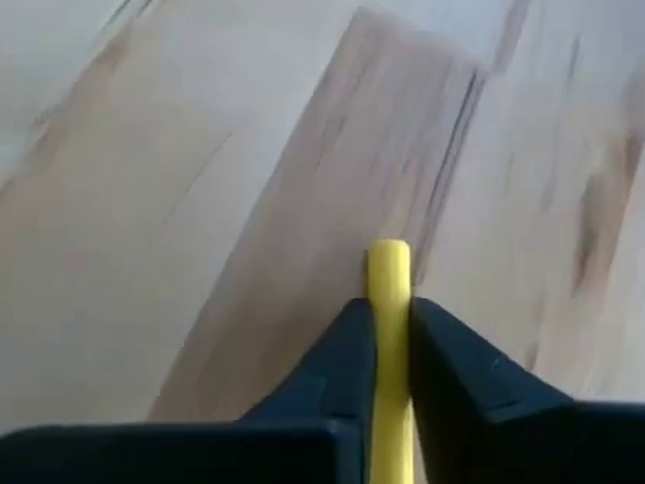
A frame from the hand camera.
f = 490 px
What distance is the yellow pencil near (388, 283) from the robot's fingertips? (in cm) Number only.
1.1
